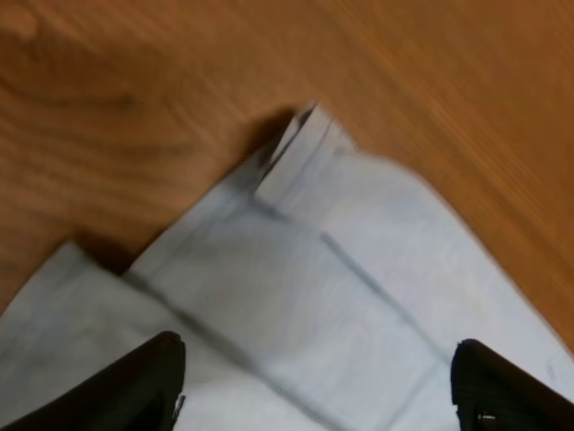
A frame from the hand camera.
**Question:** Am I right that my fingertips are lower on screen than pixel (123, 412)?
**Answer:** No.

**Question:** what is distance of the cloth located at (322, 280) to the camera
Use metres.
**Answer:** Measured from the camera, the cloth located at (322, 280) is 0.196 metres away.

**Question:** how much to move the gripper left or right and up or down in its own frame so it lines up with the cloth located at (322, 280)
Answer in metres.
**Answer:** Aligning the claw with the cloth located at (322, 280) in the tool frame takes 0.001 metres to the right and 0.043 metres down.

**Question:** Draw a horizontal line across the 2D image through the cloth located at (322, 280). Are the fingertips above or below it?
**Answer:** In the 2D image, the fingertips are below the cloth located at (322, 280).

